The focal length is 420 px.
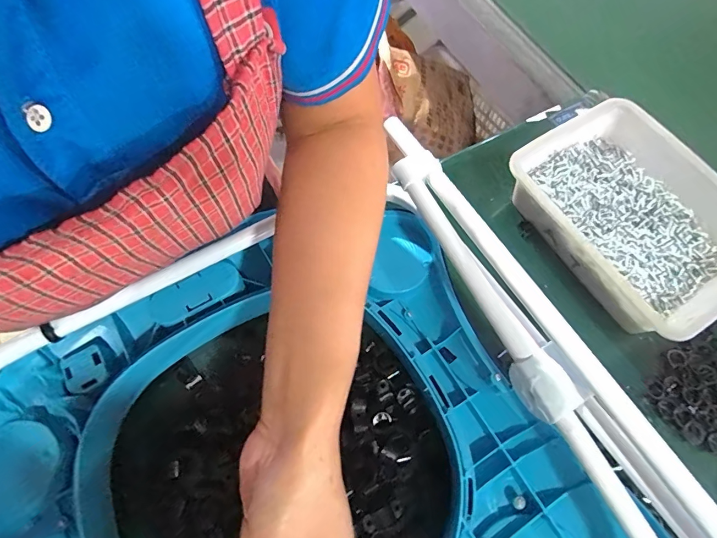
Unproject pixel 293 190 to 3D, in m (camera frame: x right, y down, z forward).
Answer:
(-0.044, -0.054, 0.291)

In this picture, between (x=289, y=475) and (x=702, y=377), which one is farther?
(x=702, y=377)

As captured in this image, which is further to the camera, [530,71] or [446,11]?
[446,11]

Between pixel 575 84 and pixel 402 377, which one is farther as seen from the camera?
pixel 575 84

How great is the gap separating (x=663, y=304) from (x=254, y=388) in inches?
16.16

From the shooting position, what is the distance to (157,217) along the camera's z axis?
20.9 centimetres

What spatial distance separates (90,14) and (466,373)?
340 millimetres

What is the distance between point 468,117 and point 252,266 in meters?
0.995

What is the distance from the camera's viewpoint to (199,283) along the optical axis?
15.50 inches

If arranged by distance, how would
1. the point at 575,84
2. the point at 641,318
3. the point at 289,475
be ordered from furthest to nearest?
the point at 575,84
the point at 641,318
the point at 289,475

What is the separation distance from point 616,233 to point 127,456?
0.516m

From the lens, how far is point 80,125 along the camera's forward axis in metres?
0.174

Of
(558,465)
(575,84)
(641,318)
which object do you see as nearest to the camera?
(558,465)

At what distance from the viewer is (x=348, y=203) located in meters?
0.273

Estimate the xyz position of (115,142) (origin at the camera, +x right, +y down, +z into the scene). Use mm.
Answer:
(-103, -54, 185)

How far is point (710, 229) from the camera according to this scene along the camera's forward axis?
0.435 meters

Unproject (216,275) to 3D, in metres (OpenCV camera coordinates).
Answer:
(-0.130, 0.006, 0.396)

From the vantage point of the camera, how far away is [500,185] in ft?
1.640

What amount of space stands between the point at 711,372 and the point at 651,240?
14.5cm

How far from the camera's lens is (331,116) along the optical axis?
28.2 centimetres

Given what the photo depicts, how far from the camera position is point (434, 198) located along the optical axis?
1.131 ft

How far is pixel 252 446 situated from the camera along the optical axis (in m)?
0.238

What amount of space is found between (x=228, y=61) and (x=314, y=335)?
5.70 inches
